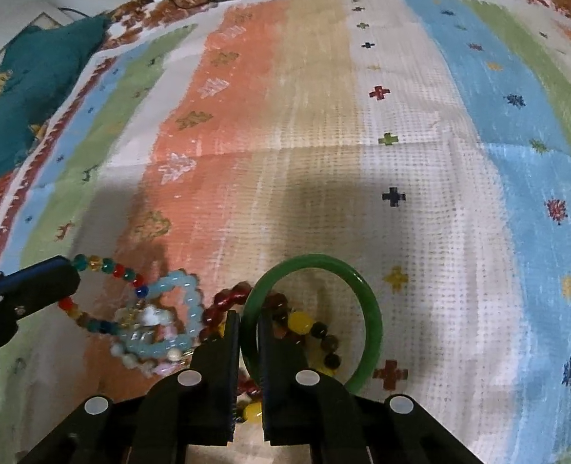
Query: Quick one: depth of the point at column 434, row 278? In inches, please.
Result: Approximately 6.5 inches.
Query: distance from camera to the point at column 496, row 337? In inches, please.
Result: It's about 5.4 inches away.
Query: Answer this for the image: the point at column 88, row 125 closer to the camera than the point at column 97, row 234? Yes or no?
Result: no
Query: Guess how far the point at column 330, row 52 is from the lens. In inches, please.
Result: Somewhere near 12.1 inches.
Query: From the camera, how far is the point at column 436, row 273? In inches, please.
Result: About 6.5 inches from the camera.
